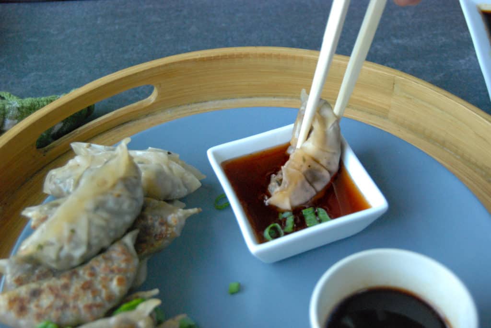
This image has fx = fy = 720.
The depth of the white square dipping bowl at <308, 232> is 34.5 cm.
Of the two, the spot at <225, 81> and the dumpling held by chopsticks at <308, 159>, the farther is the spot at <225, 81>.
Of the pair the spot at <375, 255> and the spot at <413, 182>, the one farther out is the spot at <413, 182>.
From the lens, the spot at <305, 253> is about 36.8 cm away.
